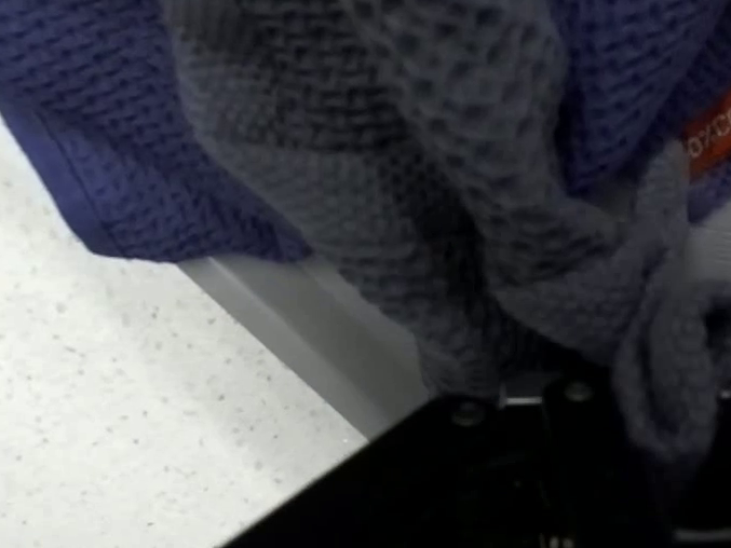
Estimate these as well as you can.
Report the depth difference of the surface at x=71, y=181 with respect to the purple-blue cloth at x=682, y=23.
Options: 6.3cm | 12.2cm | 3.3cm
6.3cm
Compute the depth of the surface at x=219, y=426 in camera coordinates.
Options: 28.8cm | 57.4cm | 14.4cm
28.8cm
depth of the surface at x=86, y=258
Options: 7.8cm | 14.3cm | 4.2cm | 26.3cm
26.3cm
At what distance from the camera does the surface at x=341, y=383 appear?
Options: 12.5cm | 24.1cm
24.1cm
